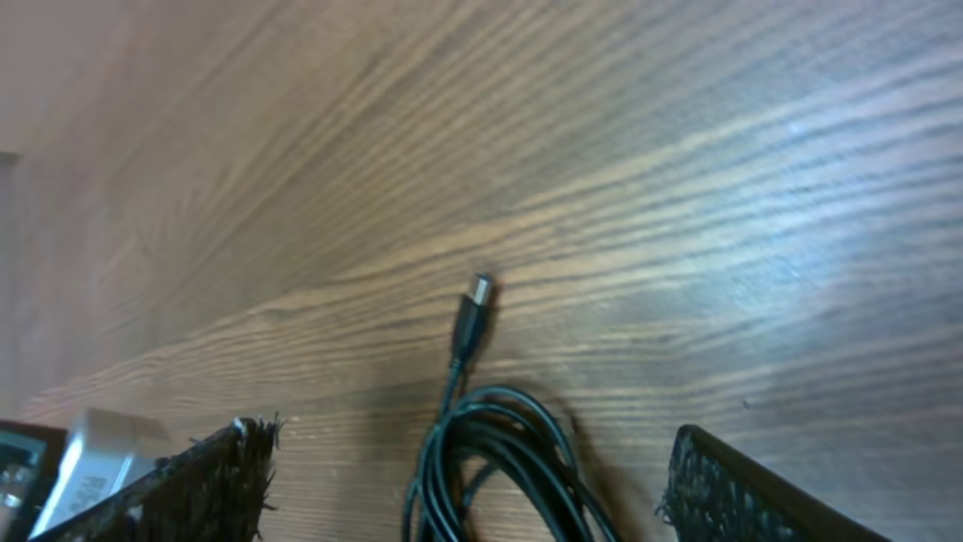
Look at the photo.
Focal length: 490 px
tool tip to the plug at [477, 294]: 14.9 centimeters
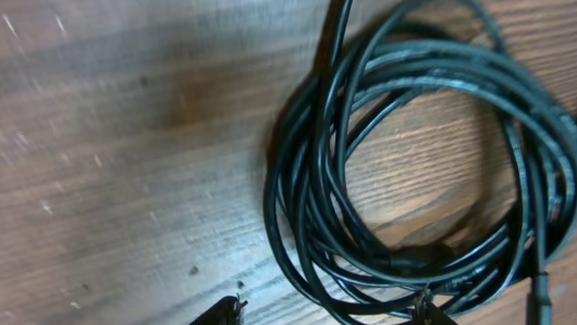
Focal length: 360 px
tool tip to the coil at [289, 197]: 5.8 centimeters
